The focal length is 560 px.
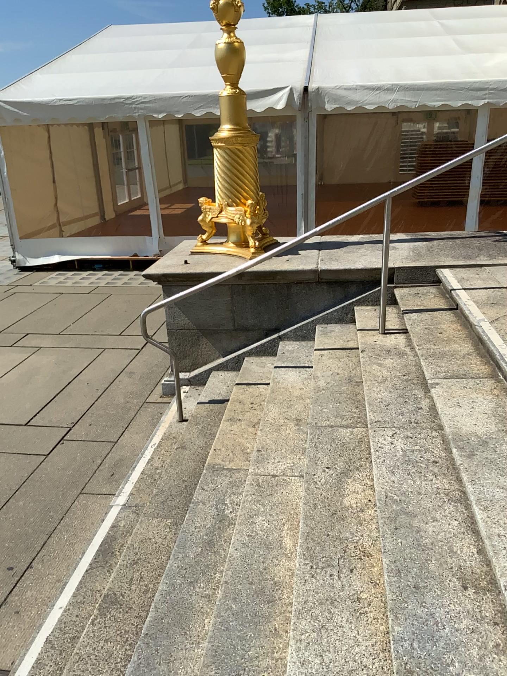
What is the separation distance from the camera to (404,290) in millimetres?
4215

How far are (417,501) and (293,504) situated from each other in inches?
24.5

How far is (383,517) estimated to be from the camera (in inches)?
80.9

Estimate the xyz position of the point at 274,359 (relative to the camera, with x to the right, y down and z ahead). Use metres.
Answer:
(0.18, 0.23, 4.46)

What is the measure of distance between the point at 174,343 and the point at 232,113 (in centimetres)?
199

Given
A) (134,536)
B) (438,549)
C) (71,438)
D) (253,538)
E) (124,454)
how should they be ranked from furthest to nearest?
(71,438) > (124,454) > (134,536) > (253,538) > (438,549)

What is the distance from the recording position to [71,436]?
447 cm

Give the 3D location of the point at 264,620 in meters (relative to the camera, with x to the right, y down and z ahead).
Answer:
(0.04, 1.03, 2.00)

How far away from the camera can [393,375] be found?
3.21 metres

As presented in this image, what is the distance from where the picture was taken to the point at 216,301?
15.5 ft

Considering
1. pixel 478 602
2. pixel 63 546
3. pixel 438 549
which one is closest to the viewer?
pixel 478 602

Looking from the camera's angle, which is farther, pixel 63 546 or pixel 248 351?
pixel 248 351

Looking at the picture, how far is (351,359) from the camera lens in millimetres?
3746

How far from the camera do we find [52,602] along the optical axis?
2729 millimetres

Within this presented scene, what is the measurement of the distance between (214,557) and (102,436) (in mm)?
2193

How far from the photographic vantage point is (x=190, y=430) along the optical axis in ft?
12.6

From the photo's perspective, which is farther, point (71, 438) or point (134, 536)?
point (71, 438)

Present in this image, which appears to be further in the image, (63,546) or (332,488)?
(63,546)

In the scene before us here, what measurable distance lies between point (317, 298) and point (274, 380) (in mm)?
871

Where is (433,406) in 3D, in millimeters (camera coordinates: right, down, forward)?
(888, 374, 2760)

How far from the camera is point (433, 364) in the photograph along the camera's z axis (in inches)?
118

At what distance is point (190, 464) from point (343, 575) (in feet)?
5.35

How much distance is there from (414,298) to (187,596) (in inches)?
102
